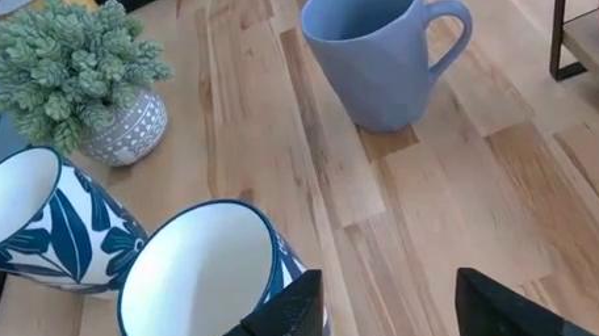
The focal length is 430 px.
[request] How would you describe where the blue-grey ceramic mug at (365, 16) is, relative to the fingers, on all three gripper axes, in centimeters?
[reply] Go 0.0 centimetres left, 8.5 centimetres up and 27.8 centimetres forward.
